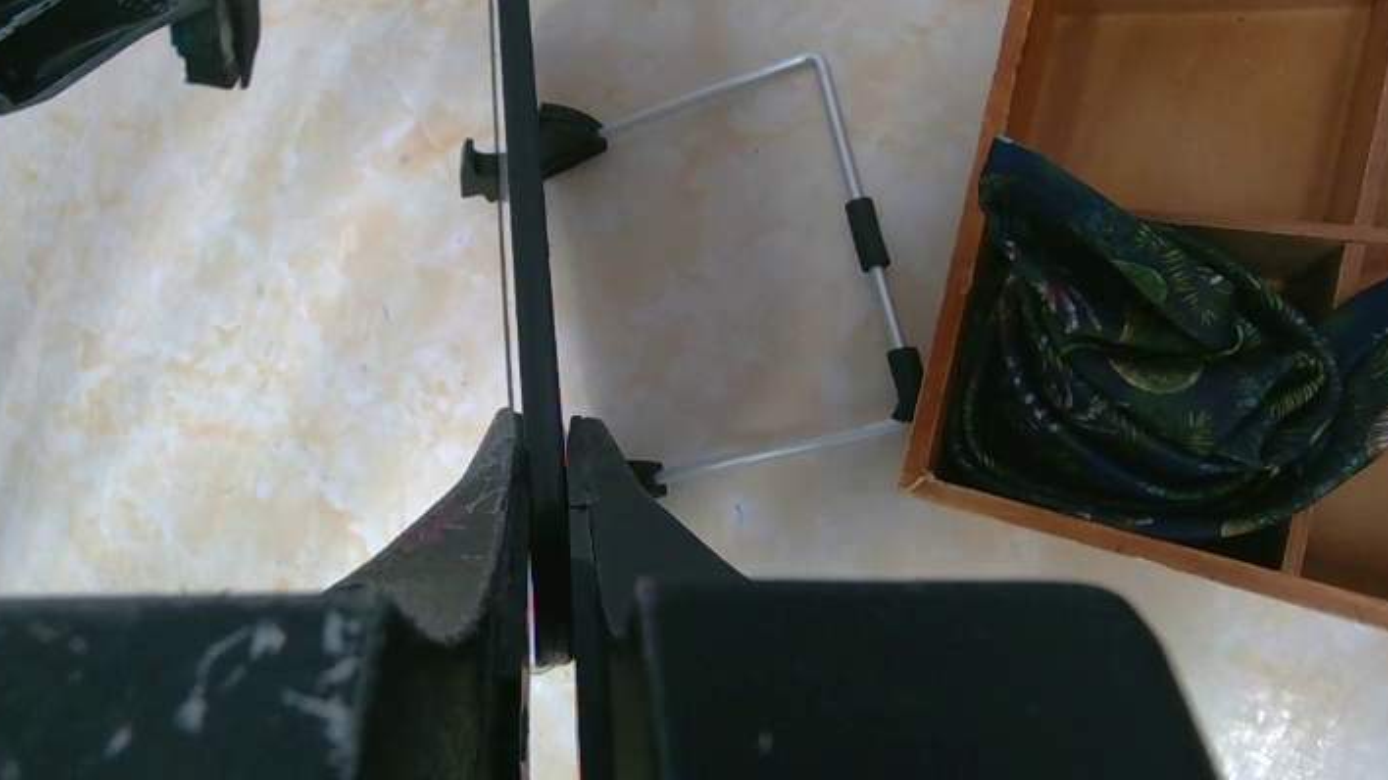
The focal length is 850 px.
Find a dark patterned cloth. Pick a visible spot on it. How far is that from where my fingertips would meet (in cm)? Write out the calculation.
Where the fingertips would meet: at (564, 432), depth ~ 14.9 cm
Dark patterned cloth: at (1165, 412), depth ~ 19.4 cm
Ahead = object depth - fingertip depth = 19.4 - 14.9 = 4.5 cm
Right of the fingertips ~ 13.8 cm
Down from the fingertips ~ 0.2 cm
Distance = sqrt(ahead**2 + right**2 + down**2) = sqrt(4.5**2 + 13.8**2 + 0.2**2) = 14.5 cm
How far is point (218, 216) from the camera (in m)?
0.531
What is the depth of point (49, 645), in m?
0.032
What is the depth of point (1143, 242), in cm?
18.9
